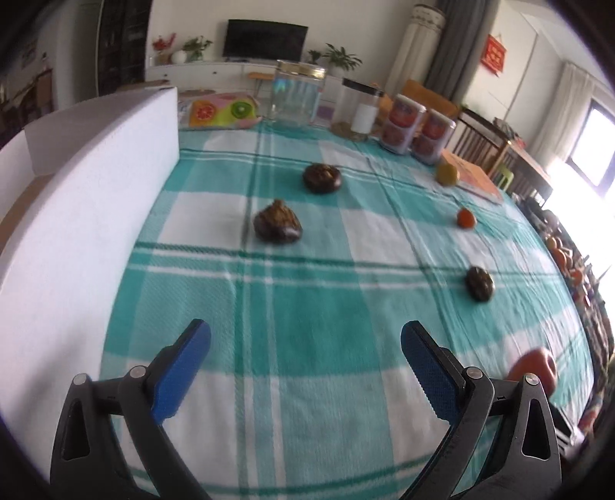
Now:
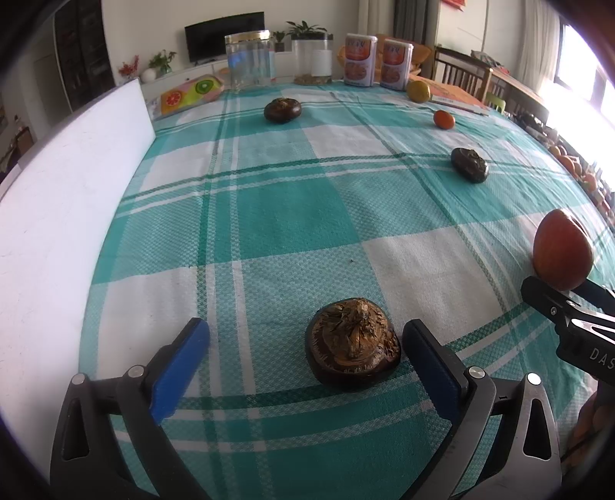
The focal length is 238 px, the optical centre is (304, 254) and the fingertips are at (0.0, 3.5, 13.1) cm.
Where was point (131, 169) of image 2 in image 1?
[149, 200]
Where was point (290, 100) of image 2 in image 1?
[333, 169]
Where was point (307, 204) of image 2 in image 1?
[341, 323]
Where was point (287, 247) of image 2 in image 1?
[320, 369]
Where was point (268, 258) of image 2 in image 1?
[303, 379]
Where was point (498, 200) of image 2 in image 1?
[493, 321]
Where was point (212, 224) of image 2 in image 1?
[248, 325]
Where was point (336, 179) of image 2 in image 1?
[368, 294]
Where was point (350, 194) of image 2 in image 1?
[379, 316]
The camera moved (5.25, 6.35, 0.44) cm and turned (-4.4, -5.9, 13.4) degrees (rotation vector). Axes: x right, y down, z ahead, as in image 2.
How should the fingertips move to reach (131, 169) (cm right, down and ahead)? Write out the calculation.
Match in image 1: (149, 200)
Lens distortion: too large to triangulate
Estimated depth: about 20.1 cm
Right of the camera: about -19.4 cm
Down from the camera: about -9.6 cm
Offset = (right, down, depth) - fingertips = (-19.4, -9.6, 20.1) - (0.0, 3.5, 13.1) = (-19.4, -13.1, 7.0) cm
Between the fingers? no
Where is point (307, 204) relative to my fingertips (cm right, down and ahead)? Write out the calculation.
Match in image 1: (341, 323)
Lens distortion: small
With the camera's turn undone = (341, 323) rotated by (4.4, 5.9, -13.4) degrees = (379, 292)
Shift in y = 292 - 204 = 88 px
Pixels from centre = 292 - 254 = 38 px
Depth = (focal length * move down - pixels from centre * move ahead) / shift = (238 * 6.35 - 38 * 0.44) / 88 = (1511.3 - 16.72) / 88 = 1494.58 / 88 = 17.0 cm
Right of the camera = (x - centre x) * depth / focal length = (307 - 304) * 17.0 / 238 = 0.2 cm
Down from the camera = (y - centre y) * depth / focal length = (204 - 254) * 17.0 / 238 = -3.6 cm
Offset = (right, down, depth) - fingertips = (0.2, -3.6, 17.0) - (0.0, 3.5, 13.1) = (0.2, -7.1, 3.9) cm
Between the fingers? no
